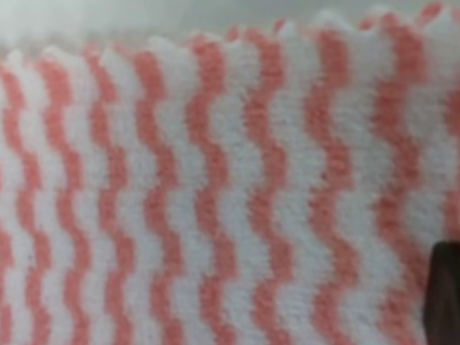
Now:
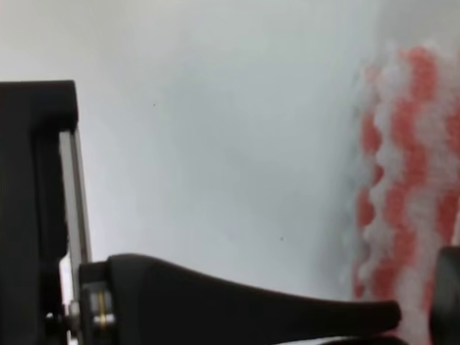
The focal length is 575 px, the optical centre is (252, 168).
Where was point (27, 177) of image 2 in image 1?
out of view
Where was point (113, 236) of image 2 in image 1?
out of view
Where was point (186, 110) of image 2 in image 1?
out of view
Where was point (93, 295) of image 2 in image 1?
out of view
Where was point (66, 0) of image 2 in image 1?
out of view
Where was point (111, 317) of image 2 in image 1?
out of view
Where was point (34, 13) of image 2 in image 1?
out of view
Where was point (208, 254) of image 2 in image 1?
out of view
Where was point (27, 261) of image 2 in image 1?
out of view
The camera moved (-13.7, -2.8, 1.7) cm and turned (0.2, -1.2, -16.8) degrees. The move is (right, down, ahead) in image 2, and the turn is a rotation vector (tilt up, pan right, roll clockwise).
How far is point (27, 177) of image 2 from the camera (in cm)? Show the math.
In image 1: out of view, so can't triangulate
Depth ≈ 9.1 cm
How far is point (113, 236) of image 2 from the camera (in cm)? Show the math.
In image 1: out of view, so can't triangulate
Depth ≈ 19.3 cm
